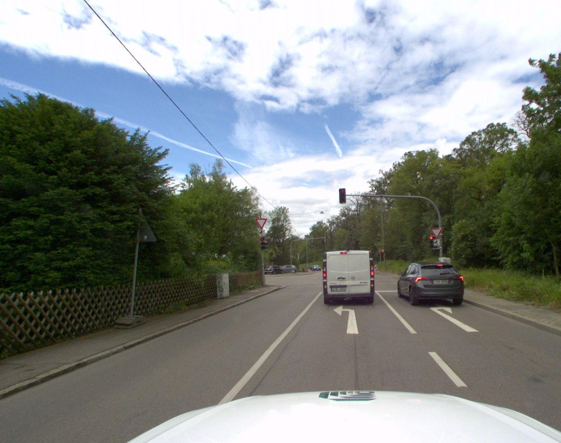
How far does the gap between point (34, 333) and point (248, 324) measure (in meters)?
4.18

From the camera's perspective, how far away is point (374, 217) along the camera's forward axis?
6990cm

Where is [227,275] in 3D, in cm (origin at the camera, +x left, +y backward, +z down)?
(228, -1598, 245)

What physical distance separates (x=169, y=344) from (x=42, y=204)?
391 cm

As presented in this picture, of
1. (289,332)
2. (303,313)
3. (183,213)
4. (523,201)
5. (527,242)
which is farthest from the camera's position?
(527,242)

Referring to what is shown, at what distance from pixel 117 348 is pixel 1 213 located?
11.9 feet

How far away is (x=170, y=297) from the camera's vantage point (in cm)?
1274

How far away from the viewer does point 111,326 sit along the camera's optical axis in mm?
9039

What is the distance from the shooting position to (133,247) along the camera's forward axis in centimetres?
1011

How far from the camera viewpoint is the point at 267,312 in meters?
10.9

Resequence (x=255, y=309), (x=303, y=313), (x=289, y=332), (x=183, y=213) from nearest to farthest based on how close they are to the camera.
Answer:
(x=289, y=332), (x=303, y=313), (x=255, y=309), (x=183, y=213)

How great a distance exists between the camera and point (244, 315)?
35.5ft

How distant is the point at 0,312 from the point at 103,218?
3.07 m

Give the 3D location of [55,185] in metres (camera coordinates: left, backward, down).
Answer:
(4.75, -8.61, -0.70)

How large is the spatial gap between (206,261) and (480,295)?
43.0 feet

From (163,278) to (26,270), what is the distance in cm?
452

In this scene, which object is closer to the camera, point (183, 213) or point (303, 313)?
point (303, 313)

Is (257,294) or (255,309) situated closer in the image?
(255,309)

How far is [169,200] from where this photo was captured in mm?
10559

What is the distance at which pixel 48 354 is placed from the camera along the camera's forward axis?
657 cm

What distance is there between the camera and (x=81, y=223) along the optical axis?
8.64 meters

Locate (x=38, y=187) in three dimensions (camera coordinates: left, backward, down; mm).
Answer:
(4910, -8327, -620)
